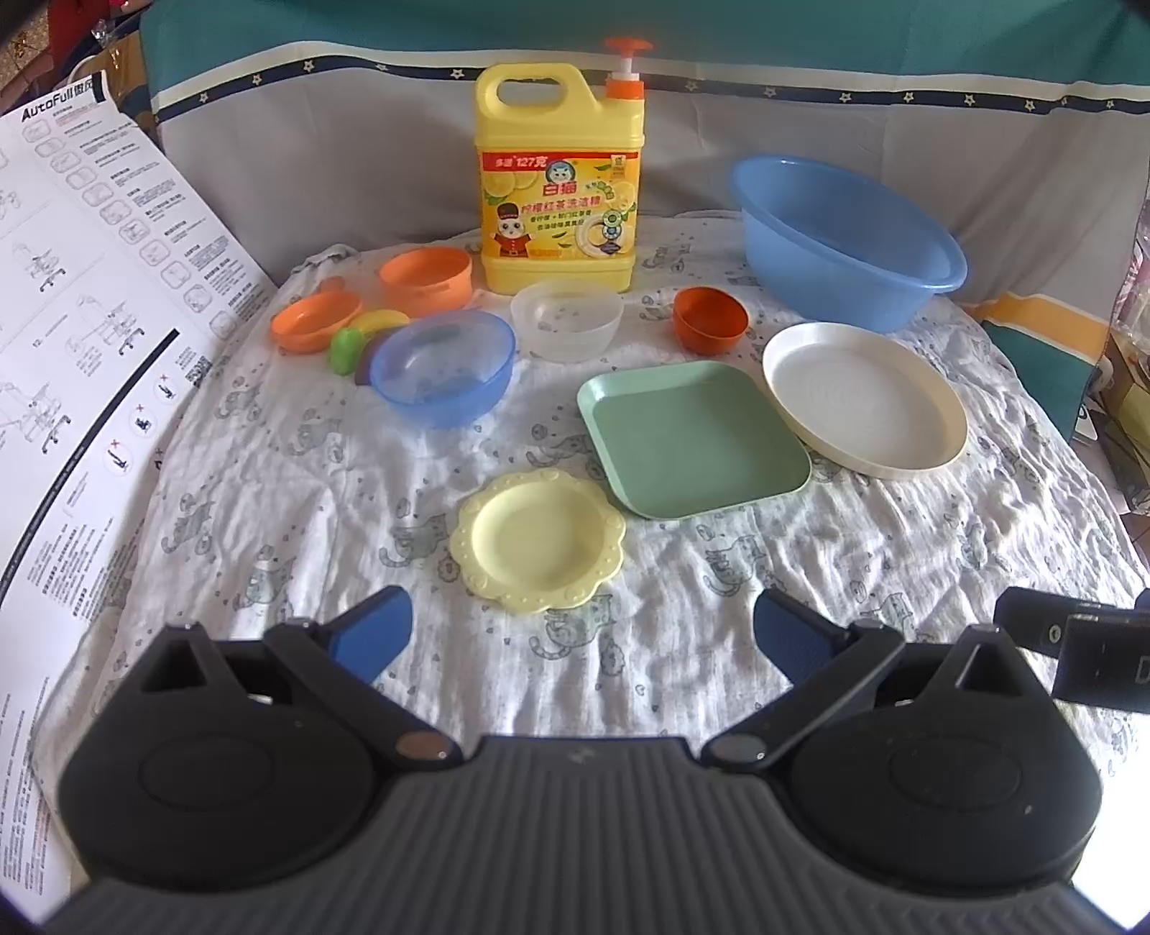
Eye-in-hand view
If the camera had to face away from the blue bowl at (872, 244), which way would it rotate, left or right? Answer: left
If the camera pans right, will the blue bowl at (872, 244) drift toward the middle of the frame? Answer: yes
